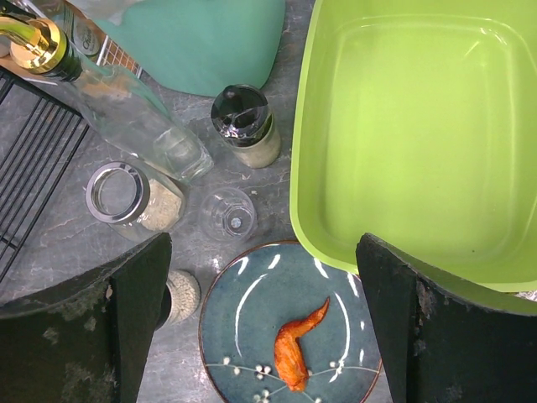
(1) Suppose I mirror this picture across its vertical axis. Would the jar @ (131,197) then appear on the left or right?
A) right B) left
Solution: A
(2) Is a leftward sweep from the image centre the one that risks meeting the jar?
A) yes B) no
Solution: A
